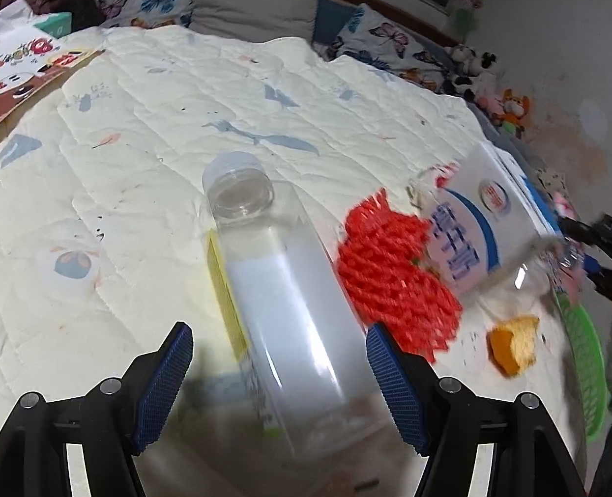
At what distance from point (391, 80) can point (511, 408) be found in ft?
1.723

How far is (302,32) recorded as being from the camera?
3.800 feet

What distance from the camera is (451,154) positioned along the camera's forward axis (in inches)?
15.26

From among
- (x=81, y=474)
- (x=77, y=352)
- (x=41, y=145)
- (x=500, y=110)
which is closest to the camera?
(x=81, y=474)

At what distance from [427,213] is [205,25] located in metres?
1.451

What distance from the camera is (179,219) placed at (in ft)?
0.590

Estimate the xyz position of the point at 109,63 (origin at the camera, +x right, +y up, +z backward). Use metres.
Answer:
(-0.242, 0.239, -0.269)

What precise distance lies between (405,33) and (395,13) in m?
0.393

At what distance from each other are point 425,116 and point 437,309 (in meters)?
0.395

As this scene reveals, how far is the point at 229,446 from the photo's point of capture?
11.7cm

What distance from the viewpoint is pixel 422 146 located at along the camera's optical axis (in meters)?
0.361

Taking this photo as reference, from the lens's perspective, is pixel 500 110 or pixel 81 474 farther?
pixel 500 110

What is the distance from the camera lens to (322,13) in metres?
1.190

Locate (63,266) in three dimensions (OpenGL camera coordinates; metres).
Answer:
(-0.140, -0.011, -0.134)

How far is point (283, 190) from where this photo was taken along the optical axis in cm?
21.7

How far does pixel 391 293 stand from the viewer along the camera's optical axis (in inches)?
6.19

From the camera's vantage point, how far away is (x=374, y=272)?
160mm

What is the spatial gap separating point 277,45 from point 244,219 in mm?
377

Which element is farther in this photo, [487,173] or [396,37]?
[396,37]

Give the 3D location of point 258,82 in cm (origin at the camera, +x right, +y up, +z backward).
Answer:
(-5.3, 19.8, -31.9)

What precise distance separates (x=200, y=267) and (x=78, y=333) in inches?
3.14

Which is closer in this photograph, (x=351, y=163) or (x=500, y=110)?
(x=351, y=163)

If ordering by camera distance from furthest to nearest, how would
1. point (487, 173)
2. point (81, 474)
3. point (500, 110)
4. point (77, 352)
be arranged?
point (500, 110)
point (487, 173)
point (77, 352)
point (81, 474)
